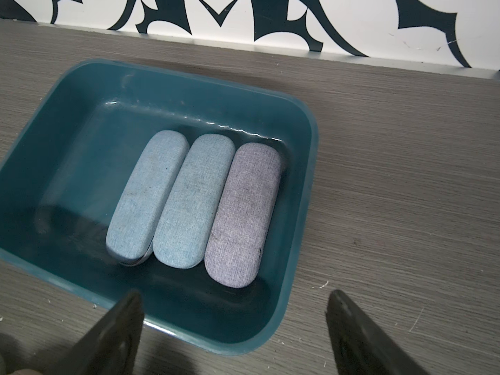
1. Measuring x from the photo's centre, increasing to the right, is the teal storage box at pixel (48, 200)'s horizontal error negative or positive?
negative
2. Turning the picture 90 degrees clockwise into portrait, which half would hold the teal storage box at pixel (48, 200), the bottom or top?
top
